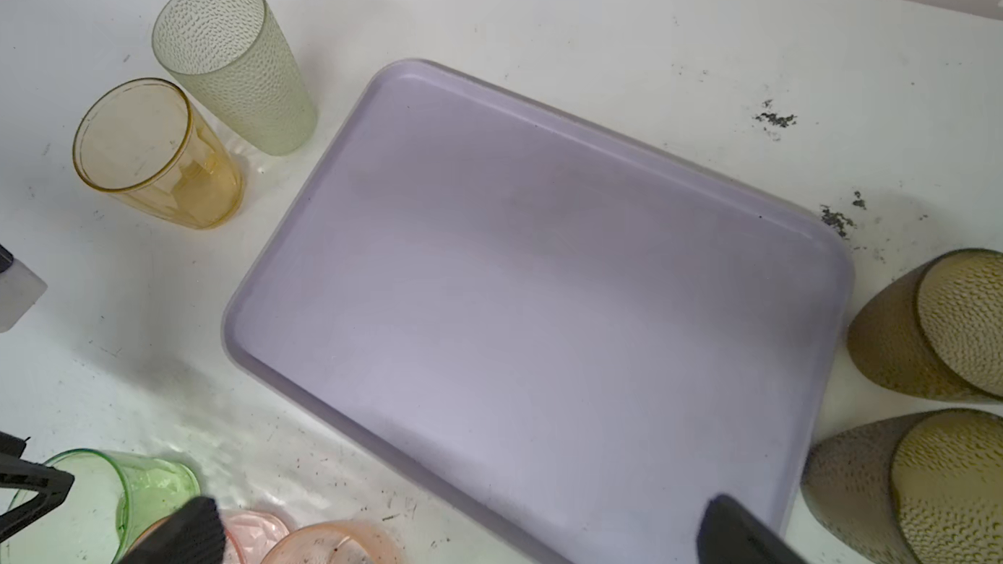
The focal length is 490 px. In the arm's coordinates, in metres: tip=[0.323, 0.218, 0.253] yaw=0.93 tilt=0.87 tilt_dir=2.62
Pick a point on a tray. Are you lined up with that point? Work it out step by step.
Tray: at (519, 280)
Spot straight below the gripper: (506, 477)
Gap right in the picture: about 0.015 m
Gap up in the picture: about 0.122 m
Picture right, in the arm's axes = (cos(yaw), sin(yaw)) = (cos(0.93), sin(0.93)) = (0.598, 0.802)
Picture up, in the arm's axes = (-sin(yaw), cos(yaw)) = (-0.802, 0.598)
Move = gap right * picture right + gap up * picture up = 0.015 * (0.598, 0.802) + 0.122 * (-0.802, 0.598) = (-0.089, 0.085) m
Target = tip + move = (0.323, 0.218) + (-0.089, 0.085) = (0.234, 0.303) m
Length of the move = sqrt((-0.089)^2 + 0.085^2) = 0.123 m
Lined up (within 0.02 m)? 0.123 >= 0.02, so no
